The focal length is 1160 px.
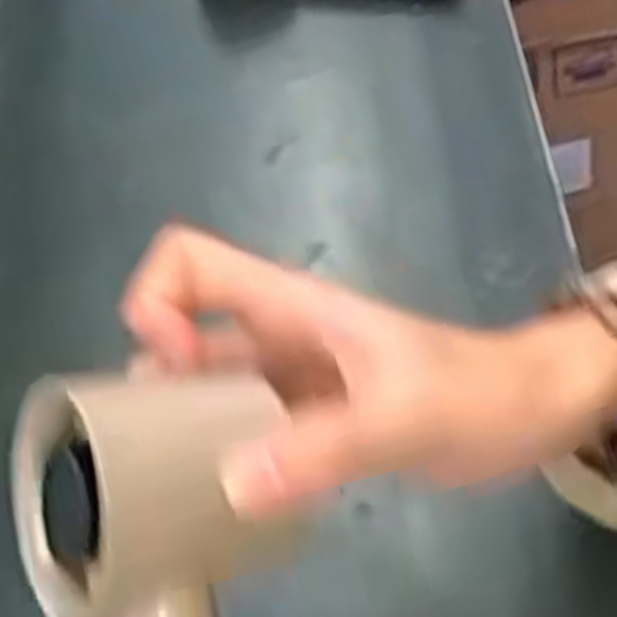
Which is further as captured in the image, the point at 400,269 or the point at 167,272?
the point at 400,269

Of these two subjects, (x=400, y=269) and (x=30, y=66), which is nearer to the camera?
(x=400, y=269)

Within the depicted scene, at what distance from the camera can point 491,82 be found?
59.1 cm

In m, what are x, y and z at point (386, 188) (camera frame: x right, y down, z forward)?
(0.038, -0.059, 0.568)

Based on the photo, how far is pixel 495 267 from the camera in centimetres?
53.2

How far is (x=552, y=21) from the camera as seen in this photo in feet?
3.25

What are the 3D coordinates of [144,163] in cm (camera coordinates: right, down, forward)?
(-8.3, -7.4, 58.6)

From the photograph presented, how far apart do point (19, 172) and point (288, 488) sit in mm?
345

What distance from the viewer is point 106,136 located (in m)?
0.59

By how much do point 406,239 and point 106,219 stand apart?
146 millimetres

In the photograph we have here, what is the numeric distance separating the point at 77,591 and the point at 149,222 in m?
0.31

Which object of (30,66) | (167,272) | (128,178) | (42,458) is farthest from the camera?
(30,66)

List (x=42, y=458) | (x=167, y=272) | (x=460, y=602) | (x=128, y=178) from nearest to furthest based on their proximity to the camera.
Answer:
1. (x=42, y=458)
2. (x=167, y=272)
3. (x=460, y=602)
4. (x=128, y=178)

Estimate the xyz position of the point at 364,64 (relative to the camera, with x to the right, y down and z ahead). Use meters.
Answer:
(0.030, -0.131, 0.617)

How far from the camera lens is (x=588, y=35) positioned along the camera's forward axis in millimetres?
1017

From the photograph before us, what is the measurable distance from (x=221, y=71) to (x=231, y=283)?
1.078 ft

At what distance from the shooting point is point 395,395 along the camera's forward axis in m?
0.30

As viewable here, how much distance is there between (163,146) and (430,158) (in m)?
0.14

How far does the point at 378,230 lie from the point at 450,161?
5.5 cm

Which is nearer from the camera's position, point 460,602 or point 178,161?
point 460,602

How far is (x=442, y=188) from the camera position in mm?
563

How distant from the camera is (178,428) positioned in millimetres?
291

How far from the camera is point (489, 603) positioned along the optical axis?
518mm
